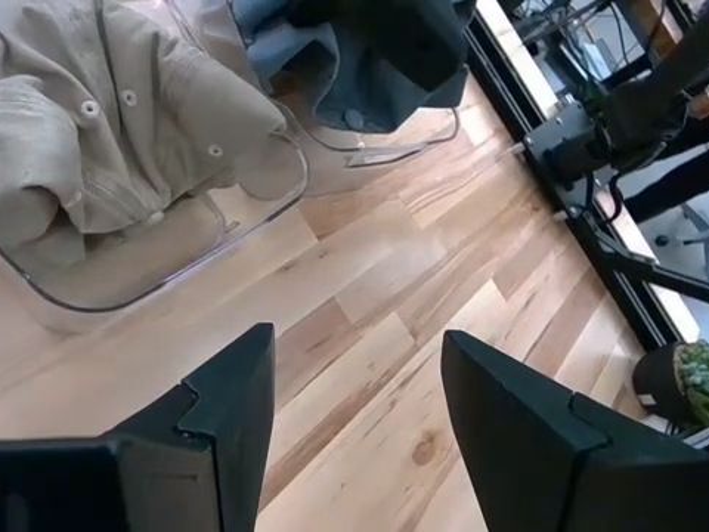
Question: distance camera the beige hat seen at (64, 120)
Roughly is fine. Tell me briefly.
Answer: Looks like 217 millimetres.

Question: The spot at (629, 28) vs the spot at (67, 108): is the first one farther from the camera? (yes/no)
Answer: yes

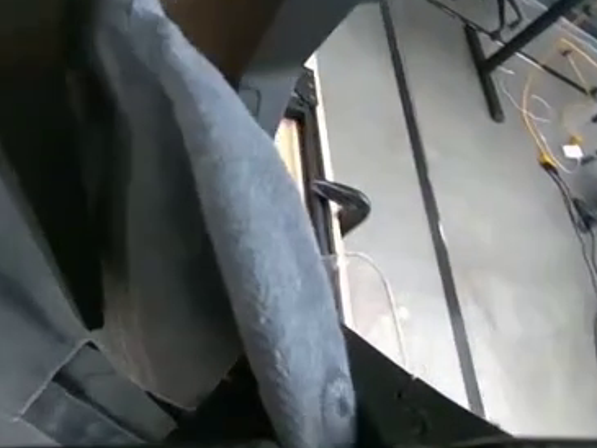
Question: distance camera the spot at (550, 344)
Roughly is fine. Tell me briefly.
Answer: Looks like 2290 millimetres.

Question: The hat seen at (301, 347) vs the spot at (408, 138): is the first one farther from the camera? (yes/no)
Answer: no

